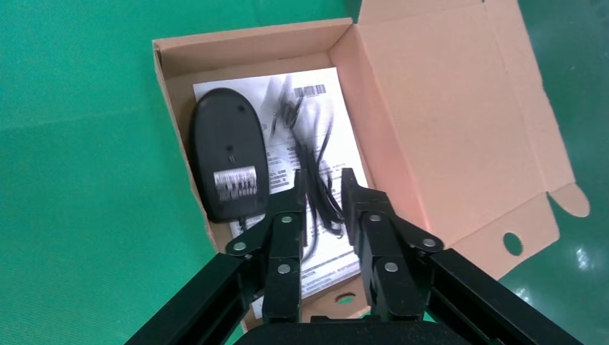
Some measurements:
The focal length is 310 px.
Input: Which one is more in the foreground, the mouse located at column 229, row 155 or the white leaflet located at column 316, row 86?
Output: the mouse
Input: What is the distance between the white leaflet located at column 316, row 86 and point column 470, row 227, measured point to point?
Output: 20.0 cm
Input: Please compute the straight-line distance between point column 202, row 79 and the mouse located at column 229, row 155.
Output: 7.5 cm
